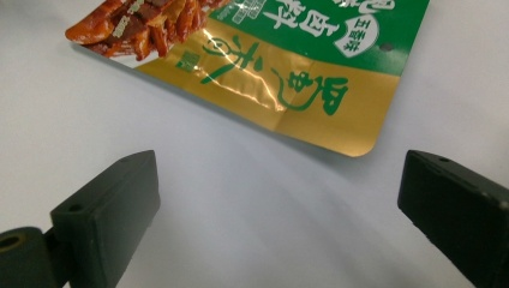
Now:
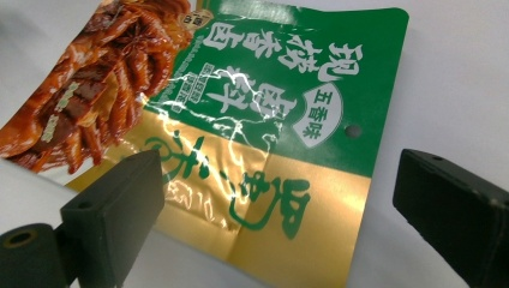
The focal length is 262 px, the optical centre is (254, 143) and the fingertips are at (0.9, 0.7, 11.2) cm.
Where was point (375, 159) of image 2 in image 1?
[403, 66]
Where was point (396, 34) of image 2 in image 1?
out of view
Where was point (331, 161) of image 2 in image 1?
[367, 66]
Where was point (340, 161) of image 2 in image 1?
[374, 66]
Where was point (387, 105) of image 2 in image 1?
[416, 31]
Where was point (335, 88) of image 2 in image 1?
[373, 18]
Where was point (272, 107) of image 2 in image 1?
[318, 29]
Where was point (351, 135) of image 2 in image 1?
[384, 50]
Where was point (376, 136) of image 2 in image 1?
[406, 51]
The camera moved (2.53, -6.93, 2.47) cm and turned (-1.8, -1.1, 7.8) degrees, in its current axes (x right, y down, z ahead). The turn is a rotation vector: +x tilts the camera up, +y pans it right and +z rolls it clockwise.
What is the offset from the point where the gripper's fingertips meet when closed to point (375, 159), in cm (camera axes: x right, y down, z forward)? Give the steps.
Same point in image 1: (403, 66)
Lens distortion: small
Without the rotation = (403, 66) rotated by (1.8, 1.1, -7.8) degrees = (399, 36)
Parallax in y = 36 − 159 = -123 px
Pixels from centre = 36 − 143 = -107 px
Depth = (focal length × move down − pixels from centre × move ahead) ÷ parallax = (262 × (-6.93) − (-107) × 2.47) ÷ (-123) = (-1815.66 − (-264.29)) ÷ (-123) = -1551.37 ÷ (-123) = 12.6 cm
Right of the camera = (x − centre x) × depth ÷ focal length = (375 − 254) × 12.6 ÷ 262 = 5.8 cm
Down from the camera = (y − centre y) × depth ÷ focal length = (159 − 143) × 12.6 ÷ 262 = 0.8 cm
Offset = (right, down, depth) − fingertips = (5.8, 0.8, 12.6) − (0.9, 0.7, 11.2) = (4.9, 0.1, 1.4) cm
Between the fingers? no
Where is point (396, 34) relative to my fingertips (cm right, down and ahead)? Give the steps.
Same point in image 1: out of view, so can't triangulate
Estimated depth ≈ 15.0 cm
Right of the camera ≈ 8.3 cm
Down from the camera ≈ -6.3 cm
Offset = (right, down, depth) − fingertips = (8.3, -6.3, 15.0) − (0.9, 0.7, 11.2) = (7.4, -7.0, 3.8) cm
Between the fingers? no
